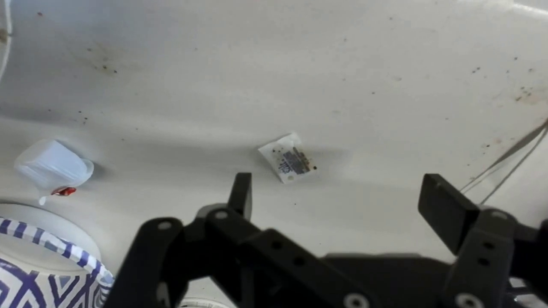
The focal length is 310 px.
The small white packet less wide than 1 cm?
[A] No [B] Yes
[A]
